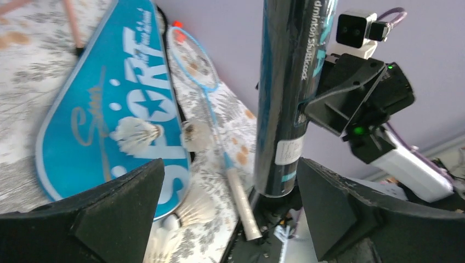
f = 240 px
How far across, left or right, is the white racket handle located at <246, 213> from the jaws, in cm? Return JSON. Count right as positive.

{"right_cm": 2.9}

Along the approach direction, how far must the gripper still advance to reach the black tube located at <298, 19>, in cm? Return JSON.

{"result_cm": 11.7}

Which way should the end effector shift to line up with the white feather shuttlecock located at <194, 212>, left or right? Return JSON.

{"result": "left"}

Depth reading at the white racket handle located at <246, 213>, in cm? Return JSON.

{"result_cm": 50.0}

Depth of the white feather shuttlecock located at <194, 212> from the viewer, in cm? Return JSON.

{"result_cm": 39.7}

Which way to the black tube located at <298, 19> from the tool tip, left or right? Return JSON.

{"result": "right"}

